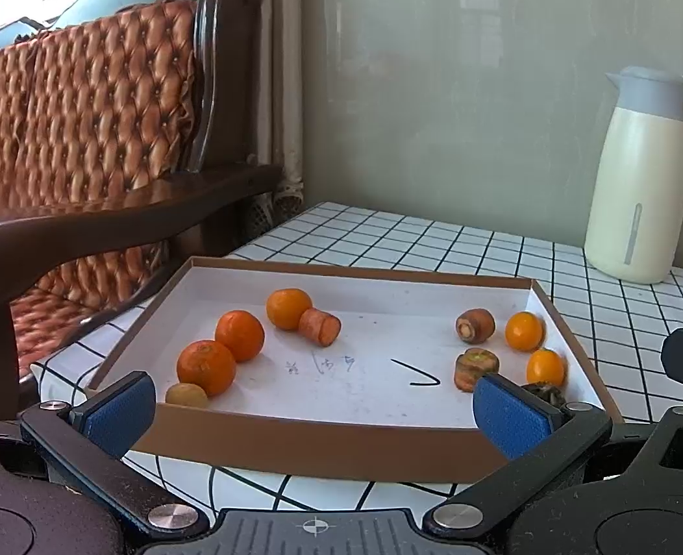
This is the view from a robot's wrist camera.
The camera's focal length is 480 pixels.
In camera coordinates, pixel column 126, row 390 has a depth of 0.11 m.
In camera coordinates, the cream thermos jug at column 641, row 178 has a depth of 0.51 m.
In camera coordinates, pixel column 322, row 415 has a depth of 0.33 m.
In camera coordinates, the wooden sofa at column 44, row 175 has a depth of 0.80 m.
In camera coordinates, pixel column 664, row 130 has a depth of 0.48 m.
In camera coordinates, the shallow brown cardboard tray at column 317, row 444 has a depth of 0.26 m.
